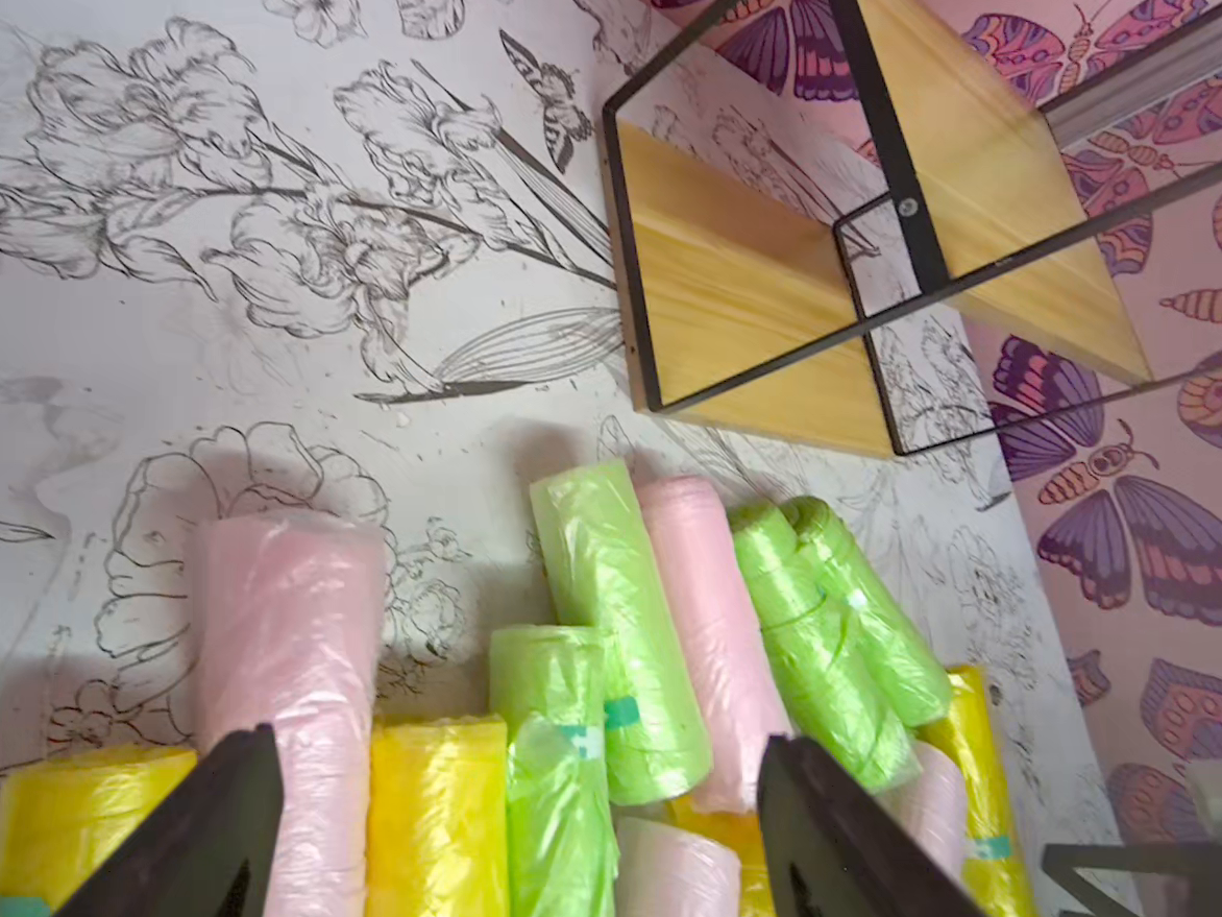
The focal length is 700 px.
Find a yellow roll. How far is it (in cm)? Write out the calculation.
Position in the image: (437, 868)
Opposite edges: (367, 863), (506, 868)
Span in the image = √((506 - 367)² + (868 - 863)²) = 139 px
Physical span ≈ 4.5 cm
Depth = focal length · physical span / span in the image = 700 · 4.5 / 139 = 22.7 cm
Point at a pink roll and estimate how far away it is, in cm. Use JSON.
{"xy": [715, 616], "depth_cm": 33.3}
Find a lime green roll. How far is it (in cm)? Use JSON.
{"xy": [896, 651], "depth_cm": 40.9}
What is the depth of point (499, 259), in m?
0.384
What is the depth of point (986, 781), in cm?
42.2
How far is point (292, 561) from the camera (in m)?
0.220
